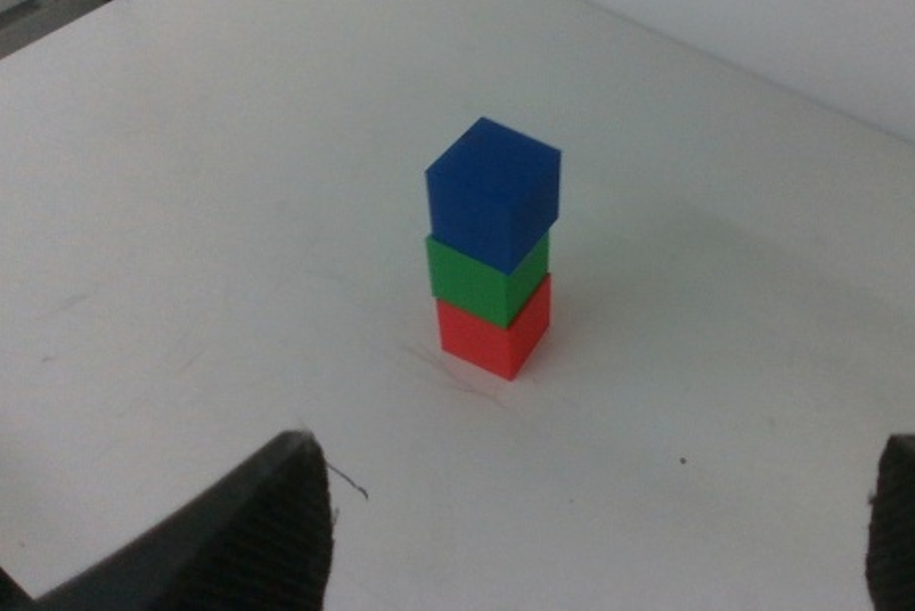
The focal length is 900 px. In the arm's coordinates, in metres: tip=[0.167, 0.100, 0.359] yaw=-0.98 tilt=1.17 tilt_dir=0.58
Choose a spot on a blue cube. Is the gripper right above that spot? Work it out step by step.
Blue cube: pixel (496, 174)
Going straight down, the gripper lands: below the picture
Error right in the picture ≈ -0.032 m
Error up in the picture ≈ 0.296 m
Picture right, in the arm's axes = (cos(yaw), sin(yaw)) = (cos(-0.98), sin(-0.98)) = (0.557, -0.830)
Picture up, in the arm's axes = (-sin(yaw), cos(yaw)) = (0.830, 0.557)
Move = error right × picture right + error up × picture up = -0.032 × (0.557, -0.830) + 0.296 × (0.830, 0.557) = (0.228, 0.191) m
Target = tip + move = (0.167, 0.100) + (0.228, 0.191) = (0.395, 0.291) m
Distance to move = √(0.228² + 0.191²) = 0.297 m
Lined up (within 0.02 m)? 0.297 ≥ 0.02, so no
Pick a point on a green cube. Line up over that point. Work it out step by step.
Green cube: pixel (472, 285)
Going straight down, the gripper lands: below the picture
Error right in the picture ≈ -0.046 m
Error up in the picture ≈ 0.284 m
Picture right, in the arm's axes = (cos(yaw), sin(yaw)) = (cos(-0.98), sin(-0.98)) = (0.557, -0.830)
Picture up, in the arm's axes = (-sin(yaw), cos(yaw)) = (0.830, 0.557)
Move = error right × picture right + error up × picture up = -0.046 × (0.557, -0.830) + 0.284 × (0.830, 0.557) = (0.210, 0.196) m
Target = tip + move = (0.167, 0.100) + (0.210, 0.196) = (0.377, 0.296) m
Distance to move = √(0.210² + 0.196²) = 0.287 m
Already lined up (within 0.02 m)? 0.287 ≥ 0.02, so no
